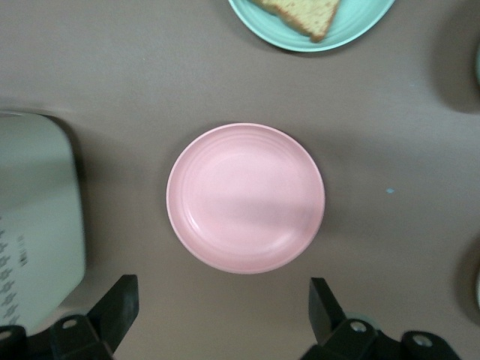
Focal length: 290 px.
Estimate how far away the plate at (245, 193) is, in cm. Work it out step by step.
Real size ~ 20.2 cm
Opposite edges: (166, 198), (324, 198)
Apparent size = 324 - 166 = 158 px
Distance = focal length * real size / apparent size = 290 * 20.2 / 158 = 37.1 cm
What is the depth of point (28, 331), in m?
0.309
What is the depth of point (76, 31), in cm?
34.1
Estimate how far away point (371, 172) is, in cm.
37.5
